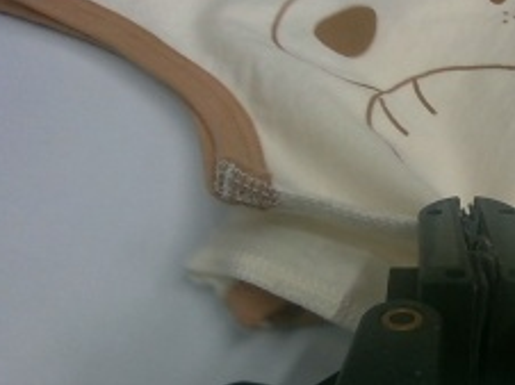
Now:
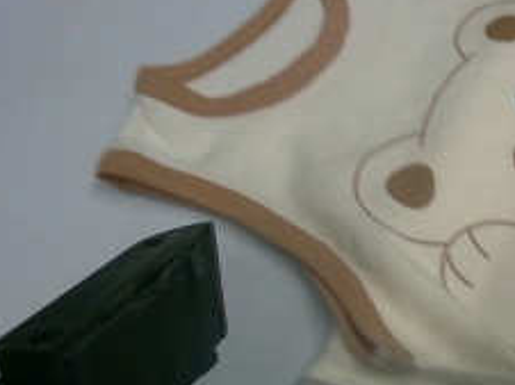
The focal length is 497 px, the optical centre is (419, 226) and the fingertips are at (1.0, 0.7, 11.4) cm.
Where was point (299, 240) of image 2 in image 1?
[185, 72]
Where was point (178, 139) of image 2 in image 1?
out of view
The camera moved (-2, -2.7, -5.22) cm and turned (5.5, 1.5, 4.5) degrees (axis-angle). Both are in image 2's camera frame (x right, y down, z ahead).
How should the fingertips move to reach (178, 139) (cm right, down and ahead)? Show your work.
Match in image 1: out of view, so can't triangulate
Depth ≈ 21.7 cm
Right of the camera = (x − centre x) × depth ÷ focal length = (178 − 419) × 21.7 ÷ 497 = -10.5 cm
Down from the camera = (y − centre y) × depth ÷ focal length = (139 − 226) × 21.7 ÷ 497 = -3.8 cm
Offset = (right, down, depth) − fingertips = (-10.5, -3.8, 21.7) − (1.0, 0.7, 11.4) = (-11.5, -4.5, 10.3) cm
Between the fingers? no
